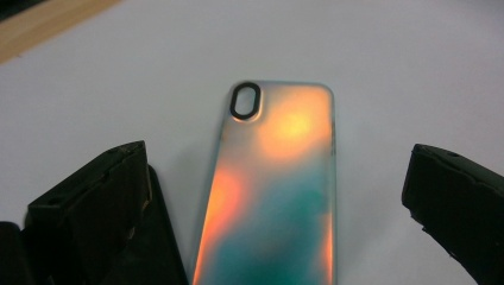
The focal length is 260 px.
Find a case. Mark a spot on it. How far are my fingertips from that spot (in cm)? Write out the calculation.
Where the fingertips would meet: at (273, 159), depth ≈ 11.4 cm
Case: at (273, 196), depth ≈ 15.5 cm
Ahead = object depth - fingertip depth = 15.5 - 11.4 = 4.1 cm
Right of the fingertips ≈ 0.4 cm
Down from the fingertips ≈ 2.5 cm
Total distance = √(ahead² + right² + down²) = √(4.1² + 0.4² + 2.5²) = 4.8 cm
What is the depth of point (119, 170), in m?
0.070
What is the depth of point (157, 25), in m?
0.236
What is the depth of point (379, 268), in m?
0.140
